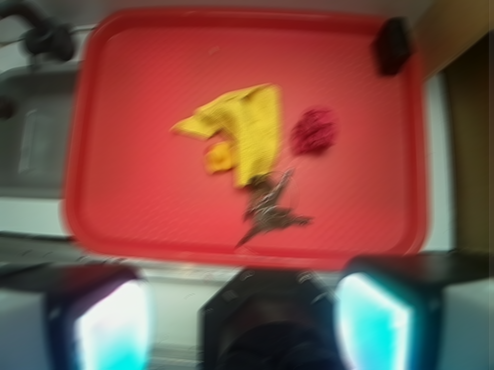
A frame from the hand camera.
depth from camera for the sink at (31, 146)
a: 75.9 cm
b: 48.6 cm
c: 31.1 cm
c
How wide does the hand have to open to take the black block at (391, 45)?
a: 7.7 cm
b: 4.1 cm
b
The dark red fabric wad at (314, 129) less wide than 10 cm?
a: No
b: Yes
b
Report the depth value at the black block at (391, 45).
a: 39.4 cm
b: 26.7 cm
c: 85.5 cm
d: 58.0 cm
b
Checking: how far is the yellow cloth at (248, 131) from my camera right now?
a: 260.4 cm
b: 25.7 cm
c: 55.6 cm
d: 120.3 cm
b
